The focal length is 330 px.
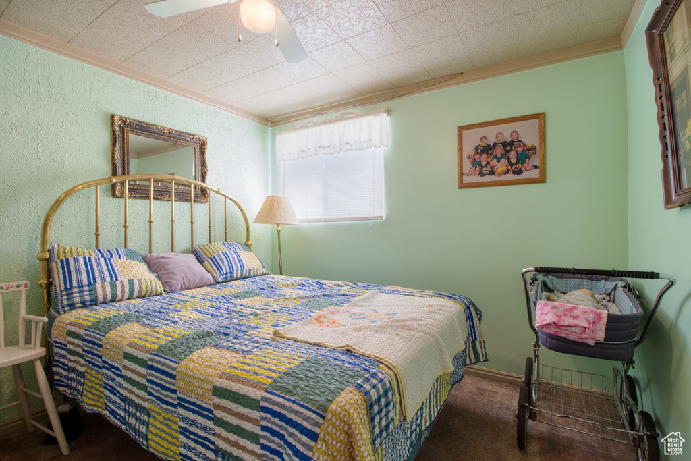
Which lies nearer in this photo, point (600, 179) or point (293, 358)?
point (293, 358)

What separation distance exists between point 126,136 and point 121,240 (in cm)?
80

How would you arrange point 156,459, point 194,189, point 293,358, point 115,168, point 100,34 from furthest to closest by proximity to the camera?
1. point 194,189
2. point 115,168
3. point 100,34
4. point 156,459
5. point 293,358

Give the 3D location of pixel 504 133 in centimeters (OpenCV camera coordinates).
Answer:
(122, -74, 251)

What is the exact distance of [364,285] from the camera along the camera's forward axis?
7.93 ft

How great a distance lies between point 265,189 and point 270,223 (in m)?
0.76

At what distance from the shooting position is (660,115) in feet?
4.74

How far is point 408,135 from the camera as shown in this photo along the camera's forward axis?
9.62 ft

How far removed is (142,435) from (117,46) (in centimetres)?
238

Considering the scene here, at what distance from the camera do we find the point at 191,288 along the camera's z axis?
242 cm

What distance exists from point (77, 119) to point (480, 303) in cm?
325

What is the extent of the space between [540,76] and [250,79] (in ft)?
7.44

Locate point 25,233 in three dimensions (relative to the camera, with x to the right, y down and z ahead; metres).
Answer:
(-1.98, 0.02, 2.03)

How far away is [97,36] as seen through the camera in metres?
2.10

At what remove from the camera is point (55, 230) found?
216 cm

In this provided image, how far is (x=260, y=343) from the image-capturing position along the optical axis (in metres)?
1.28

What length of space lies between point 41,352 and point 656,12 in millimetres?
3261

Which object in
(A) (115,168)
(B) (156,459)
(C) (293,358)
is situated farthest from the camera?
(A) (115,168)

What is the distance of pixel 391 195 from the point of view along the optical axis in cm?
302

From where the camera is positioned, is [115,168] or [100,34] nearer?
[100,34]

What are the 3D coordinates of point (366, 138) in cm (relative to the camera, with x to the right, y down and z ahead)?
(20, -86, 309)

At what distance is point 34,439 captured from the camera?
1.83m

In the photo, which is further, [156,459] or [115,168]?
[115,168]
